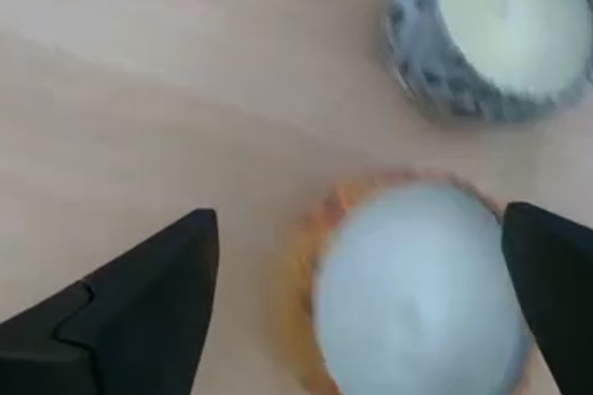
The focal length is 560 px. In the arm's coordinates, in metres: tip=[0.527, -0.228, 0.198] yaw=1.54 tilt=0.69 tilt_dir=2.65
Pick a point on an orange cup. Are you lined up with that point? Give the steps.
Orange cup: pixel (413, 303)
Going straight down, the gripper lands at: (297, 236)
Offset right in the picture ≈ 0.023 m
Offset up in the picture ≈ -0.016 m
Picture right, in the arm's axes = (cos(yaw), sin(yaw)) = (cos(1.54), sin(1.54)) = (0.031, 1.000)
Picture up, in the arm's axes = (-sin(yaw), cos(yaw)) = (-1.000, 0.031)
Move = offset right × picture right + offset up × picture up = 0.023 × (0.031, 1.000) + (-0.016) × (-1.000, 0.031) = (0.017, 0.023) m
New position = tip + move = (0.527, -0.228) + (0.017, 0.023) = (0.544, -0.205) m
Distance to move = √(0.017² + 0.023²) = 0.029 m
Lined up (within 0.02 m)? 0.029 ≥ 0.02, so no
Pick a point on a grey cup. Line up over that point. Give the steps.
Grey cup: pixel (499, 11)
Going straight down, the gripper lands at: (297, 236)
Offset right in the picture ≈ 0.051 m
Offset up in the picture ≈ 0.060 m
Picture right, in the arm's axes = (cos(yaw), sin(yaw)) = (cos(1.54), sin(1.54)) = (0.031, 1.000)
Picture up, in the arm's axes = (-sin(yaw), cos(yaw)) = (-1.000, 0.031)
Move = offset right × picture right + offset up × picture up = 0.051 × (0.031, 1.000) + 0.060 × (-1.000, 0.031) = (-0.058, 0.053) m
New position = tip + move = (0.527, -0.228) + (-0.058, 0.053) = (0.469, -0.175) m
Distance to move = √((-0.058)² + 0.053²) = 0.079 m
Already lined up (within 0.02 m)? 0.079 ≥ 0.02, so no
